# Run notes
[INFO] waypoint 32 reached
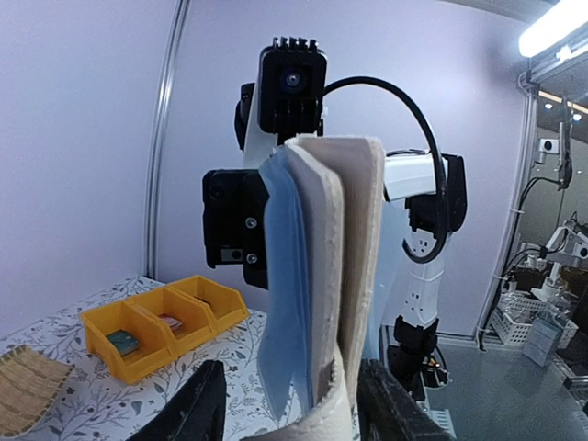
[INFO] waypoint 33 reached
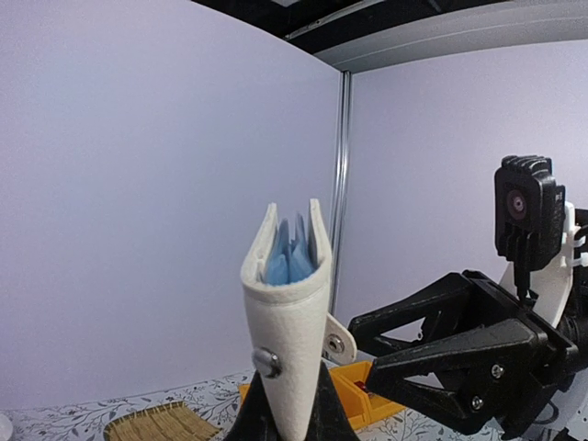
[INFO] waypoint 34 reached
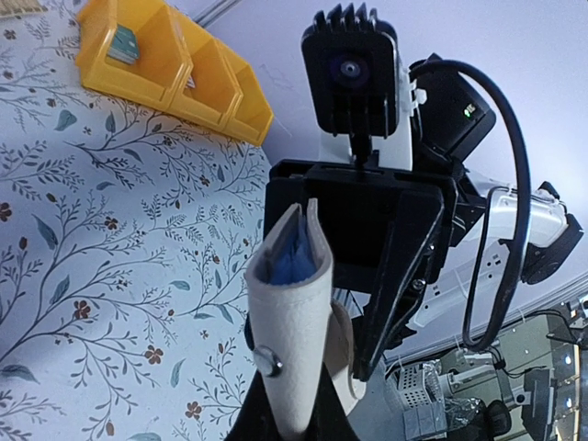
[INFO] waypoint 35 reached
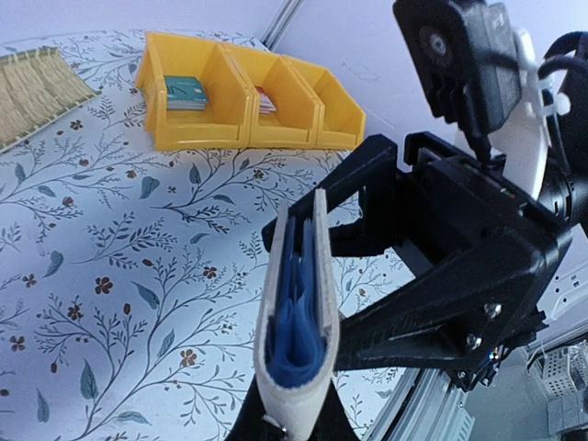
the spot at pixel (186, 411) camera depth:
211mm.
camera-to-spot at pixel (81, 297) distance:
217mm.
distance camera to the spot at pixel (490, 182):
112mm.
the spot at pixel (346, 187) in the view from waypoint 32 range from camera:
65mm.
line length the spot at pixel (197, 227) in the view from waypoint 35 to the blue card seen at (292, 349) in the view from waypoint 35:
275mm.
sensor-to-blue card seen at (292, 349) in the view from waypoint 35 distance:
63mm.
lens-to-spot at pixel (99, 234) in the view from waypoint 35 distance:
254mm.
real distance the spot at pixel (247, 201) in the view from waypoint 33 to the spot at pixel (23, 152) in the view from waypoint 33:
531mm.
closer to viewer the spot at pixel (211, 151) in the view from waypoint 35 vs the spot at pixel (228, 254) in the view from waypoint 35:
The spot at pixel (228, 254) in the view from waypoint 35.
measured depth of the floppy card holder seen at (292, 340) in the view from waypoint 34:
53mm.
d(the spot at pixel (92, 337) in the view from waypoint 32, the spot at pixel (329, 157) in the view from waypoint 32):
601mm.
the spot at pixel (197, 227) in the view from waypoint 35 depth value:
319mm.
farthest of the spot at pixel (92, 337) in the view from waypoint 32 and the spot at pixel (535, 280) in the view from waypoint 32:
The spot at pixel (535, 280) in the view from waypoint 32.
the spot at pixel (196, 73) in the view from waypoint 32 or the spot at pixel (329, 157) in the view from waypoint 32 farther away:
The spot at pixel (196, 73) in the view from waypoint 32.
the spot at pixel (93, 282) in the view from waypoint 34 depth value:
213mm.
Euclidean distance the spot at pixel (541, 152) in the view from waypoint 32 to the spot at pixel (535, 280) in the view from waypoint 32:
736mm.
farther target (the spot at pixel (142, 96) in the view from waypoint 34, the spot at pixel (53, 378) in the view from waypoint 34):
The spot at pixel (142, 96) in the view from waypoint 34.
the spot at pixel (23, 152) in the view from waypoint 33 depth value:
428mm.
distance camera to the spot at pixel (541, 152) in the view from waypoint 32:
621mm.
